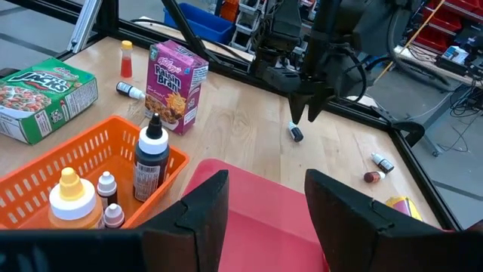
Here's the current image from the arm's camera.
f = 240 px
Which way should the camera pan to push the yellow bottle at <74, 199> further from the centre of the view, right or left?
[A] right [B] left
[A]

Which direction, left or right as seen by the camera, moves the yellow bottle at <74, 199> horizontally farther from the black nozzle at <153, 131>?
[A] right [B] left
[B]

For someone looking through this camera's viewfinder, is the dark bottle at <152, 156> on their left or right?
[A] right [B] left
[B]

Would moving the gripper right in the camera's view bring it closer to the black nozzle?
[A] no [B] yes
[A]

